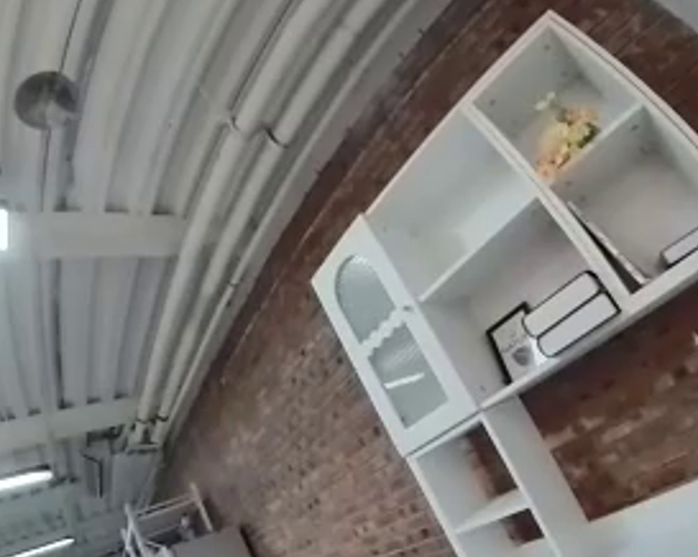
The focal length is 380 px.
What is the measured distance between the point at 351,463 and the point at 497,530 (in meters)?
0.802

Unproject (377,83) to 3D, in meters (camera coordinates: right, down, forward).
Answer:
(0.097, -0.802, 1.604)

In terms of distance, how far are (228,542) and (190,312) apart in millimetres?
1583

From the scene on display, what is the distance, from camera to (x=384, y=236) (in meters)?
1.143

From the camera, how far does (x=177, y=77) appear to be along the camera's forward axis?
1606 mm

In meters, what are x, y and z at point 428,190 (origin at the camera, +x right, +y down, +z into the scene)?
(0.226, -0.264, 1.160)

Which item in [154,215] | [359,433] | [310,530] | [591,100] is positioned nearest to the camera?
[591,100]

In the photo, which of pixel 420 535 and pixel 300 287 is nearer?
pixel 420 535

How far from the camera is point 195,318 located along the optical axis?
2180mm

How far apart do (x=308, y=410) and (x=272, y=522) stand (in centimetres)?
94.5

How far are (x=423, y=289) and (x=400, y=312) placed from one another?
9.5cm

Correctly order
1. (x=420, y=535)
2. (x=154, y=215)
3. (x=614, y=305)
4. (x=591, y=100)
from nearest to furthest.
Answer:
(x=614, y=305) < (x=591, y=100) < (x=420, y=535) < (x=154, y=215)

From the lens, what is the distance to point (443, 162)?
1086mm

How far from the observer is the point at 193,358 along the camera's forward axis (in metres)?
2.444

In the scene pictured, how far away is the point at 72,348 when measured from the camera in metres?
2.443

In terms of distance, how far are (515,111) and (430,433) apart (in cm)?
88.4

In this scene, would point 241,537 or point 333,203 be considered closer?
point 333,203

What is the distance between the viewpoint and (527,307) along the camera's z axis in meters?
1.002

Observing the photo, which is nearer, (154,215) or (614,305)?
(614,305)

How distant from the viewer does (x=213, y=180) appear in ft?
5.254

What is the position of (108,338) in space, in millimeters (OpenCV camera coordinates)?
(-1684, 330, 2547)

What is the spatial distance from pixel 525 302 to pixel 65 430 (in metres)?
3.575

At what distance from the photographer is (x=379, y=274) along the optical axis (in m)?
1.087
